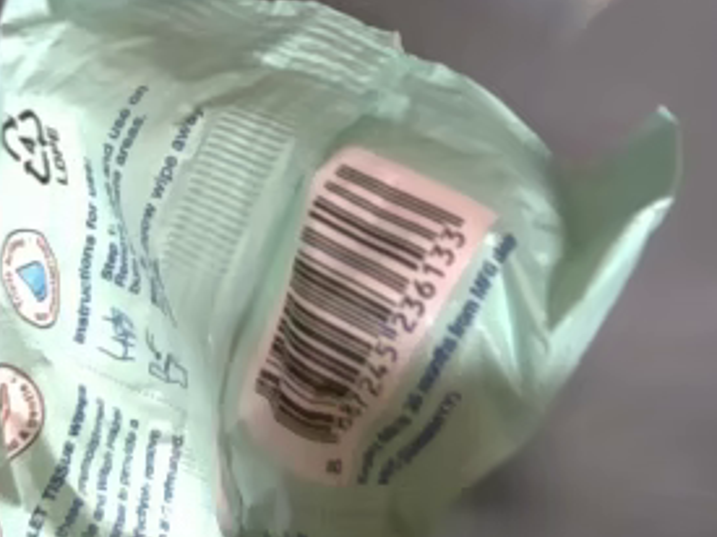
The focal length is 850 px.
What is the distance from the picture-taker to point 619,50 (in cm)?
16.2

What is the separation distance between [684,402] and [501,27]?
0.264 ft

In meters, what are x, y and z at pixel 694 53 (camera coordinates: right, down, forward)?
(0.062, -0.039, 0.161)

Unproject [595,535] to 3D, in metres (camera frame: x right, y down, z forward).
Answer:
(0.048, 0.054, 0.173)

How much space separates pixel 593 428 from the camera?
0.17m

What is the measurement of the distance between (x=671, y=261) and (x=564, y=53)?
0.04m

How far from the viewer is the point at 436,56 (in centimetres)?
16.4

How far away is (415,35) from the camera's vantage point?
16.3 centimetres

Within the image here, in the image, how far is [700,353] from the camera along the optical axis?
16.8 centimetres

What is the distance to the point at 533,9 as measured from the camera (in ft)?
0.53

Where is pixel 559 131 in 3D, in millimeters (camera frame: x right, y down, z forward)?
(38, -26, 164)

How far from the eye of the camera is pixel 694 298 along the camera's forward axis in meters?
0.17

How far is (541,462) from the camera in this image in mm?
173

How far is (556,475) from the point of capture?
173mm
